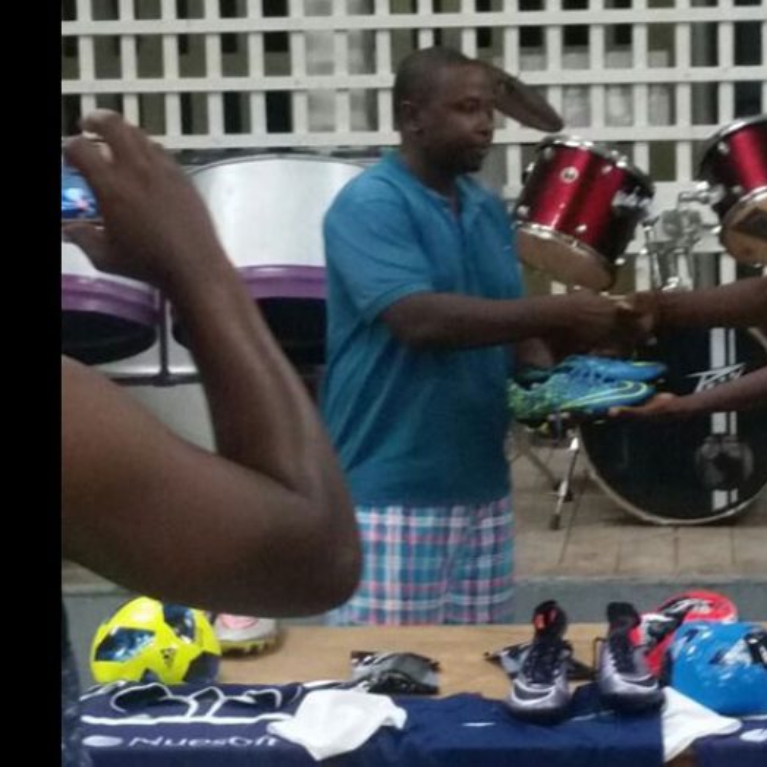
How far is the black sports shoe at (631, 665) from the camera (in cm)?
469.8
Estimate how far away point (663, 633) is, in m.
5.05
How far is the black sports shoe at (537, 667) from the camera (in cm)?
473.5
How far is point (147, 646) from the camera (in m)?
4.92
